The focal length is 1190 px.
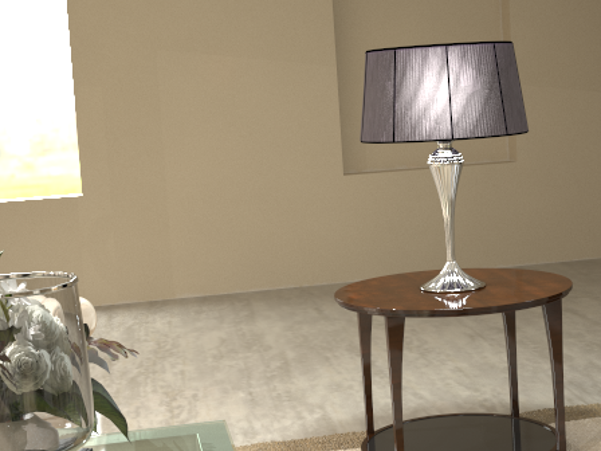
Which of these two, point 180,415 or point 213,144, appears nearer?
point 180,415

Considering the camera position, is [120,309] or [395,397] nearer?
[395,397]

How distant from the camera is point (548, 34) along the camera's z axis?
6797 millimetres

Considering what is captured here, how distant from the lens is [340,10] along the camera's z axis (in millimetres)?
6748

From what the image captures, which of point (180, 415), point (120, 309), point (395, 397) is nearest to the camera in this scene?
point (395, 397)

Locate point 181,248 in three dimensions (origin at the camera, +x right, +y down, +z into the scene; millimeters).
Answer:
(-652, 128, 6600)

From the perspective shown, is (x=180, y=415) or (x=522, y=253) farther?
(x=522, y=253)

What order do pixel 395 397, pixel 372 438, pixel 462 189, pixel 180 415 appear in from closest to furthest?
pixel 395 397 → pixel 372 438 → pixel 180 415 → pixel 462 189

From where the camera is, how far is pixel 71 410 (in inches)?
72.6

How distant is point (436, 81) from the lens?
10.2 ft

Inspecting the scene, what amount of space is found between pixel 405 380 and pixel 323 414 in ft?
1.61

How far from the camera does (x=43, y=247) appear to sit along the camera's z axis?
6483 mm

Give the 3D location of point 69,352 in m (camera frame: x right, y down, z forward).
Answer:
(-0.35, 0.19, 1.84)

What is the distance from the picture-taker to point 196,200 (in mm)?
6583

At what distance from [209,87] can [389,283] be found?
10.7 feet

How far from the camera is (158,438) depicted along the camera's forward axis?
256 inches

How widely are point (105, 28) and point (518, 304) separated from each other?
393cm

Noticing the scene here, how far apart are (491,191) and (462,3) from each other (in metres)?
1.11

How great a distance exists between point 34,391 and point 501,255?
5.32m

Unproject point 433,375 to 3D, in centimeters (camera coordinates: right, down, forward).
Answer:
(50, 56, 446)

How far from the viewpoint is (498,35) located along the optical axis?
690 cm

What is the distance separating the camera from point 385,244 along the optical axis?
677 centimetres

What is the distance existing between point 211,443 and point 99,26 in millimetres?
2297
